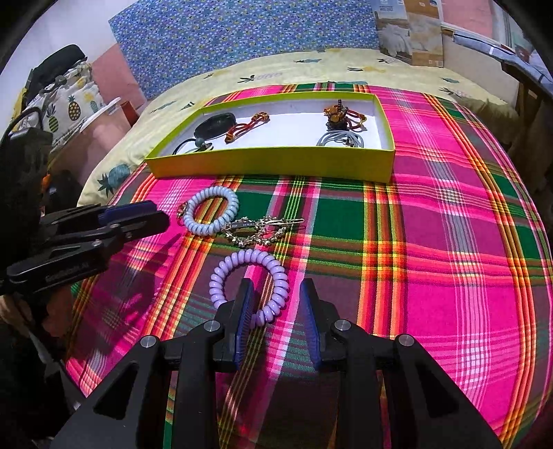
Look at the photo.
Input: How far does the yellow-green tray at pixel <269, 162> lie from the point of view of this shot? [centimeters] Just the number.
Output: 18.3
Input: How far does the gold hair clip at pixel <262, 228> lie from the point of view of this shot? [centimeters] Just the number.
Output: 16.2
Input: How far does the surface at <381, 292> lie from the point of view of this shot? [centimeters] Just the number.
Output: 11.5
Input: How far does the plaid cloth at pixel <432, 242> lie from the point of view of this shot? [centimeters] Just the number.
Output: 12.4
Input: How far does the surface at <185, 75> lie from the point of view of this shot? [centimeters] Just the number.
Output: 106.4
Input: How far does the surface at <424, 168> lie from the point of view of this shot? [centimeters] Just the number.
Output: 16.6
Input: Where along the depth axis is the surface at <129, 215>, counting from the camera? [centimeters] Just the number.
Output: 16.4
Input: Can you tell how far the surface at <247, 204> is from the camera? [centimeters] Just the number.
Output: 18.0
